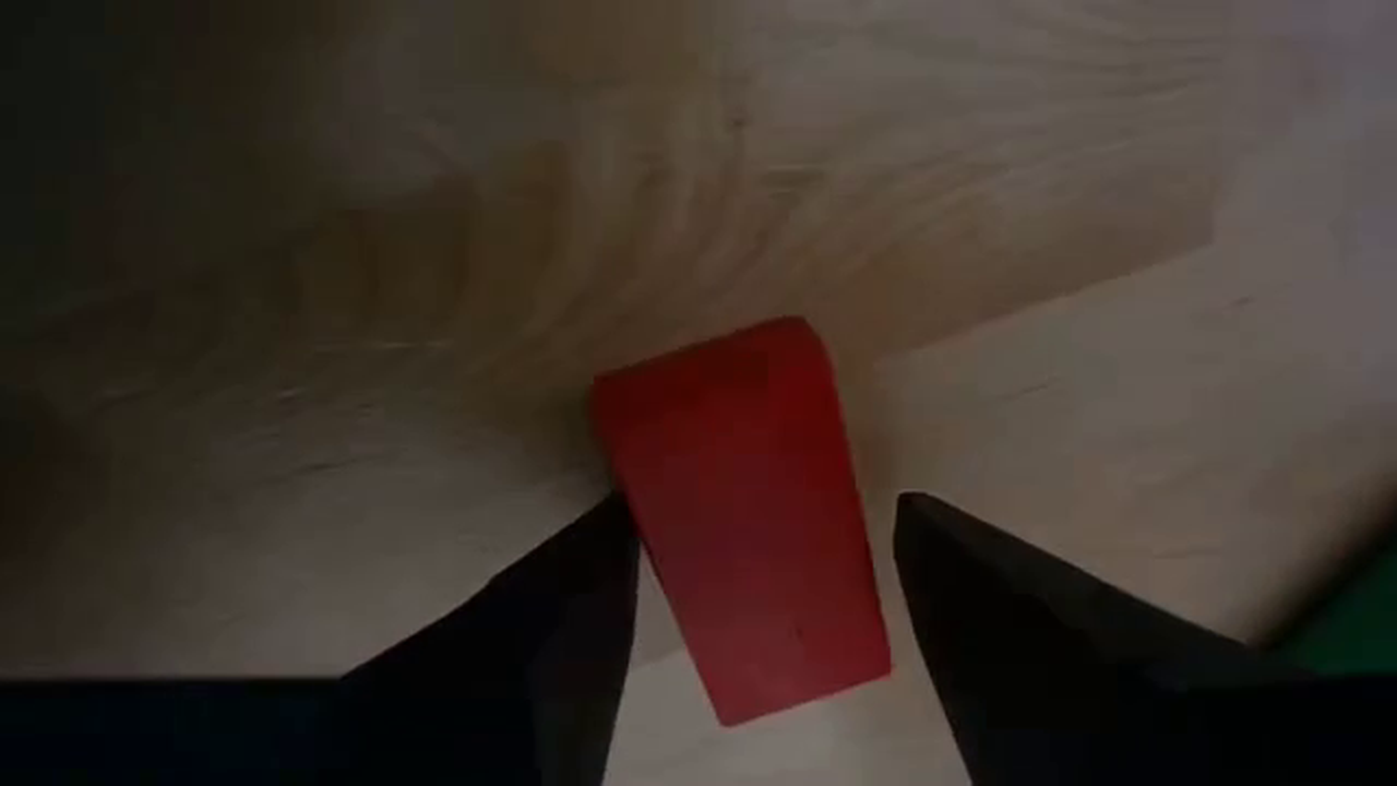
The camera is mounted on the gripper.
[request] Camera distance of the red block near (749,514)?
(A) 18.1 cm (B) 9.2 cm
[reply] (B)
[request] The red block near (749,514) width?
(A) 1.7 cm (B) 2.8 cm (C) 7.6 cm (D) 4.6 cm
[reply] (B)
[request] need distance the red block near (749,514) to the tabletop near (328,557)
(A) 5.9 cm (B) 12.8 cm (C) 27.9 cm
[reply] (A)
